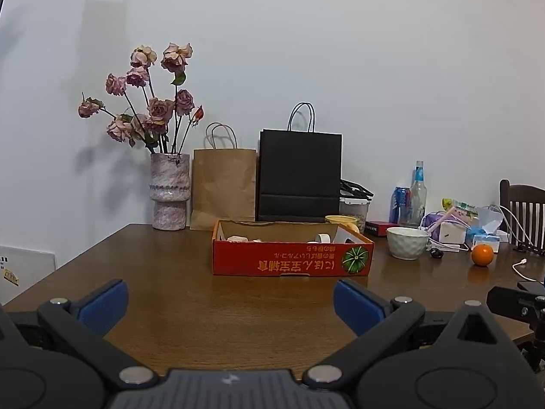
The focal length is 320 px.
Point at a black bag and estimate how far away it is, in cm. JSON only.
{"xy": [299, 168], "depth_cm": 97.4}
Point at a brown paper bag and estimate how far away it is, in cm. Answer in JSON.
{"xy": [222, 172], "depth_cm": 103.3}
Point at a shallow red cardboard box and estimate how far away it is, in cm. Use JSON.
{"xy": [285, 252], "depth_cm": 61.3}
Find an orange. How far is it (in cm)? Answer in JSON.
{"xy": [481, 255], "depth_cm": 63.7}
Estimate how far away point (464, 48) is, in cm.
100.0
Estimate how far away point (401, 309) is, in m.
0.089
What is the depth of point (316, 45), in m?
1.027
